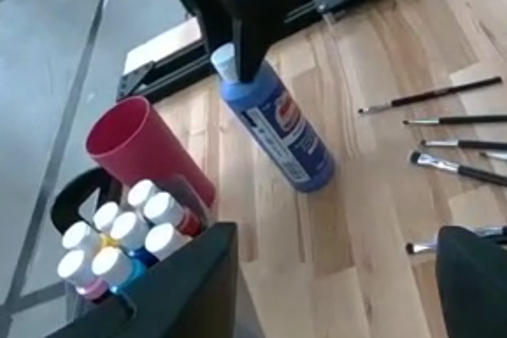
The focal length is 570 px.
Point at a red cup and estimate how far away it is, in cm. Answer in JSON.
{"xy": [134, 147], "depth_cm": 52.1}
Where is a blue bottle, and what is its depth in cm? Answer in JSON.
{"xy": [258, 98], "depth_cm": 48.0}
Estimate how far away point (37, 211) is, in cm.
252.7
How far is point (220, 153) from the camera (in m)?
0.66
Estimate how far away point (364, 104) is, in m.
0.60
